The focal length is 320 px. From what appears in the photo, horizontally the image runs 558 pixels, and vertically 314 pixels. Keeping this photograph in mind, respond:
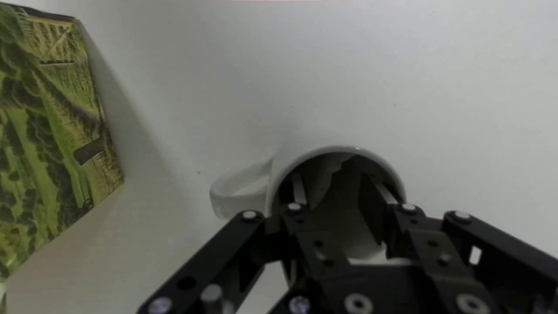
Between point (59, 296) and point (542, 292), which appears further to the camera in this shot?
point (59, 296)

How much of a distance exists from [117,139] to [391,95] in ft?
0.71

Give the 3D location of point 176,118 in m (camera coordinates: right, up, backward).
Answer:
(-0.080, 0.031, -0.248)

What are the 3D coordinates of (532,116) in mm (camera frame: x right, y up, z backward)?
(195, 32, -246)

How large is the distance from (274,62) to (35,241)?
0.18m

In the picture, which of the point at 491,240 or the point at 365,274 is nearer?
the point at 365,274

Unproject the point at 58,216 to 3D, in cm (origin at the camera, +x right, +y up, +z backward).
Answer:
(-12.8, -3.4, -18.6)

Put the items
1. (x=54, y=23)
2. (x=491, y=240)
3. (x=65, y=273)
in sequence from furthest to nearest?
1. (x=65, y=273)
2. (x=54, y=23)
3. (x=491, y=240)

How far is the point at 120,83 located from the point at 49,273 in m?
0.20

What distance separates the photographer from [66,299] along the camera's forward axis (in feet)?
1.01

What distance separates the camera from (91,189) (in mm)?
220

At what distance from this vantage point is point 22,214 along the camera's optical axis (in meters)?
0.16

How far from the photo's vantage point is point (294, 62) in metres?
0.23

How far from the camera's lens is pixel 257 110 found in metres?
0.25

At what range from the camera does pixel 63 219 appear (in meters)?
0.19

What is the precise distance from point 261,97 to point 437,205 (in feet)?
0.57

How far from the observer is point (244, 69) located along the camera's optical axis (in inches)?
9.28

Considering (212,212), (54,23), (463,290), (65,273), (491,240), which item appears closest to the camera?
(463,290)

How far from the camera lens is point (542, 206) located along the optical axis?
272mm

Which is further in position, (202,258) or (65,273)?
(65,273)

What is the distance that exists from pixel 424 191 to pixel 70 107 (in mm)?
271

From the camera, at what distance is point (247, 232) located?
0.11m

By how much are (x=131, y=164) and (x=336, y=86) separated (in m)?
0.17
